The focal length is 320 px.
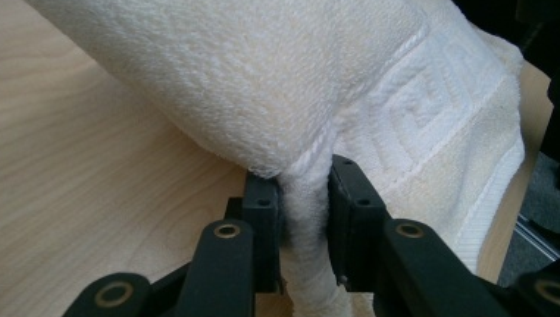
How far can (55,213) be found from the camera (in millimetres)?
125

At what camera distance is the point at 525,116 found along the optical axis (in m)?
0.275

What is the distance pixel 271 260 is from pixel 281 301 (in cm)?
6.8

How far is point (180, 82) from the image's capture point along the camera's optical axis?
0.251ft

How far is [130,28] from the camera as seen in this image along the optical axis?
2.74 inches

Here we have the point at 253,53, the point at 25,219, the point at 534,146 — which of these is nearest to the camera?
the point at 253,53

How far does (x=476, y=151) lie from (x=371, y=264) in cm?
13.6

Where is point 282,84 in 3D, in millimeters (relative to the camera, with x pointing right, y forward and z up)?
(1, 85, 20)

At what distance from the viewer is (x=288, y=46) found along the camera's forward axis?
3.45 inches

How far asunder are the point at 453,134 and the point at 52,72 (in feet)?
0.683

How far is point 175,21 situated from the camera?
0.071 meters

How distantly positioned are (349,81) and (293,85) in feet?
0.129

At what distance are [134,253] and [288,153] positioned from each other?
84 mm

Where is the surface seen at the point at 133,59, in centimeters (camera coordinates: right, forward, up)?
(-3.5, 7.4, 2.3)

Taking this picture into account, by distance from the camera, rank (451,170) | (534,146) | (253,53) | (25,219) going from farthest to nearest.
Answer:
(534,146), (451,170), (25,219), (253,53)

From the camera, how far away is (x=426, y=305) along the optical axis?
0.051m

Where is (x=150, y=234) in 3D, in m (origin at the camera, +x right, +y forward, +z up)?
(-0.055, 0.133, -0.032)

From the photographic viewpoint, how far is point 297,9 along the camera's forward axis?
9.2 centimetres

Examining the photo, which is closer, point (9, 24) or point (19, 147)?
point (19, 147)

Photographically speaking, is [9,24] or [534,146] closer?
[9,24]

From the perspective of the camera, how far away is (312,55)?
0.304 ft

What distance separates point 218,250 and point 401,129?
4.26 inches

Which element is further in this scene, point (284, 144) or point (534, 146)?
point (534, 146)
